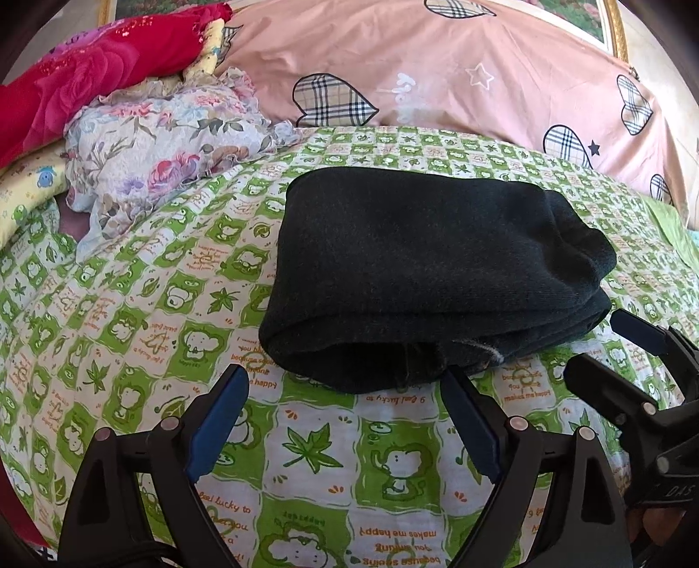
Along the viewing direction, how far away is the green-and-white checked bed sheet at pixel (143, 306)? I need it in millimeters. Depth: 175 millimeters.
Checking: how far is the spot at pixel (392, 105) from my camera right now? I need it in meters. 0.429 meters or so.
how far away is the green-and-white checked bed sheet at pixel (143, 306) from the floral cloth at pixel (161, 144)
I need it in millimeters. About 279 millimeters, straight-line.
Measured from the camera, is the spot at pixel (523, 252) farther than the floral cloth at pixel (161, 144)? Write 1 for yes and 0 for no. 0
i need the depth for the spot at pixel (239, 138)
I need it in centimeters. That's 38.0 centimeters.
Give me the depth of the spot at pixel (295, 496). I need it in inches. About 3.5 inches.
